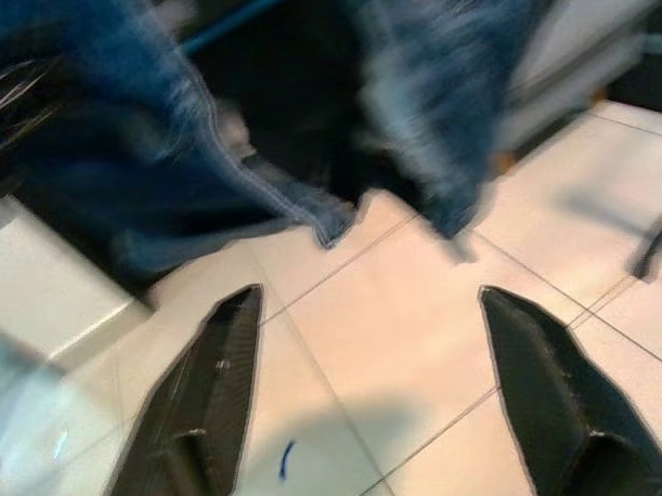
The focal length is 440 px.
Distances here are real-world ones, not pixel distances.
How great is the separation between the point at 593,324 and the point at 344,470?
1.940ft

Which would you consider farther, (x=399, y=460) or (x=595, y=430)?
(x=399, y=460)

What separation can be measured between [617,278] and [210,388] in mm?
1048

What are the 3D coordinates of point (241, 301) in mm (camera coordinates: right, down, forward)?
(-21, 13, 104)

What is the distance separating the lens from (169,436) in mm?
70

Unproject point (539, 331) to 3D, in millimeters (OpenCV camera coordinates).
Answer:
(42, 17, 88)

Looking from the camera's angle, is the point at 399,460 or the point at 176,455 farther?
the point at 399,460

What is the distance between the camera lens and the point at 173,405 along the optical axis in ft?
0.24

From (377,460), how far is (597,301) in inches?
22.16

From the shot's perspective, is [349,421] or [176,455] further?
[349,421]

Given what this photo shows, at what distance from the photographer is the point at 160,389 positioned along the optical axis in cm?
8.0

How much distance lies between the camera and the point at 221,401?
0.256ft

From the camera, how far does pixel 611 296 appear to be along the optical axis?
2.951 feet

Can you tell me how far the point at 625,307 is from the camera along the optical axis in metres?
0.88

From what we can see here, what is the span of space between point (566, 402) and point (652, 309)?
0.99m

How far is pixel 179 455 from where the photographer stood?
0.07 meters

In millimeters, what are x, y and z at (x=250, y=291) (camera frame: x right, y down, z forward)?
(-20, 11, 112)

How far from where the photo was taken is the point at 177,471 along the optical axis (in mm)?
68

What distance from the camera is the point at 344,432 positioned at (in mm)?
952

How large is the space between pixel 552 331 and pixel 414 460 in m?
0.89

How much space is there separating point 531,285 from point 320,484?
2.055ft
